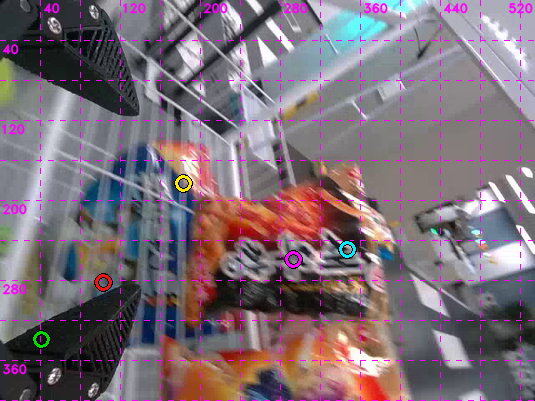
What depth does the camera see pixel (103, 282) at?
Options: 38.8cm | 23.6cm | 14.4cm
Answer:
38.8cm
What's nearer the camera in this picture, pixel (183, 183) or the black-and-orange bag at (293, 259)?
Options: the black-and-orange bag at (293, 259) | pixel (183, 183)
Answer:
the black-and-orange bag at (293, 259)
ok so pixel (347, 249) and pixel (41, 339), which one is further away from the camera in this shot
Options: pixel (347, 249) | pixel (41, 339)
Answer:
pixel (347, 249)
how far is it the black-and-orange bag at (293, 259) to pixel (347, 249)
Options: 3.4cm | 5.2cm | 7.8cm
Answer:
5.2cm
